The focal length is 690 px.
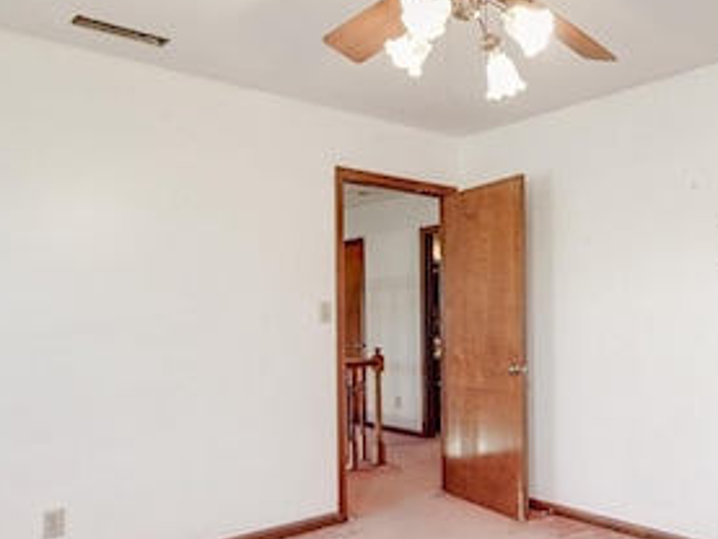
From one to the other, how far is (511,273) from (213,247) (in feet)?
5.47

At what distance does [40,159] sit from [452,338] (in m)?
2.50

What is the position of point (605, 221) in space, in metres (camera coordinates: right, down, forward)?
(1.44, -0.28, 3.83)

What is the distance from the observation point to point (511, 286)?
4081 mm

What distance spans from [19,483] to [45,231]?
1.11 metres

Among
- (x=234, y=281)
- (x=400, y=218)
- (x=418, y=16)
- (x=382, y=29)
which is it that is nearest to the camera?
(x=418, y=16)

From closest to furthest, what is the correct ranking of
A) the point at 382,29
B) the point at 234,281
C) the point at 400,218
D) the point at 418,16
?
the point at 418,16
the point at 382,29
the point at 234,281
the point at 400,218

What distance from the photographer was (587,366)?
3906 mm

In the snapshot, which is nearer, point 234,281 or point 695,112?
point 695,112

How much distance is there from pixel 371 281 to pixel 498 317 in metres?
3.41

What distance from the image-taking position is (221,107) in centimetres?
400

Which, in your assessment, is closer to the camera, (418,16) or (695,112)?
(418,16)

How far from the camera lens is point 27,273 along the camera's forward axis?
3.47 metres

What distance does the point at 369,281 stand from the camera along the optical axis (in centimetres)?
758

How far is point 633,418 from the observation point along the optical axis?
3.58 metres

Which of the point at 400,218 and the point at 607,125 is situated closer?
the point at 607,125

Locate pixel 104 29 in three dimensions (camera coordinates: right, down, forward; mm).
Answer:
(-1027, -1015, 3359)

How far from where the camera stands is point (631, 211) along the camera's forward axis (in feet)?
12.0

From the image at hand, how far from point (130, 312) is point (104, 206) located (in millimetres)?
518

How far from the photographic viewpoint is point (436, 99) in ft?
13.3

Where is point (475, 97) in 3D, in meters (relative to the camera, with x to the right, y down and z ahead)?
(0.70, -0.98, 3.96)

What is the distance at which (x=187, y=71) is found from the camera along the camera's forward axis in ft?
12.6

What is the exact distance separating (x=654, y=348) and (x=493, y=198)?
1.39 meters
